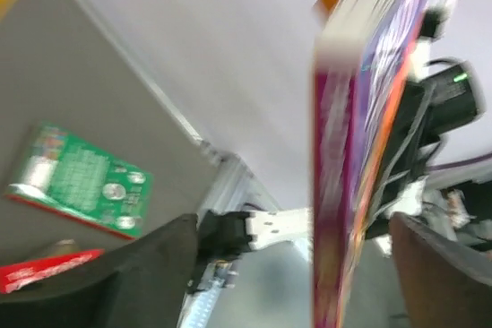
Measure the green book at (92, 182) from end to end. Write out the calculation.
Physical span ~ 20.4 cm
Edges: (24, 158), (148, 202)
Span in pixels = sqrt((148 - 24)**2 + (202 - 158)**2) = 132 px
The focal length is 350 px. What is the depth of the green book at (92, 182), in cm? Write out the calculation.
Depth = focal length * physical span / span in pixels = 350 * 20.4 / 132 = 54.1 cm
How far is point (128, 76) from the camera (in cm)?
74.5
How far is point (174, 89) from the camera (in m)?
0.856
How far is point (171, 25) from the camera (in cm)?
78.1
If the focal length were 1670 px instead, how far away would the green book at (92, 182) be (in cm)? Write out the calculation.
Depth = focal length * physical span / span in pixels = 1670 * 20.4 / 132 = 258.1 cm
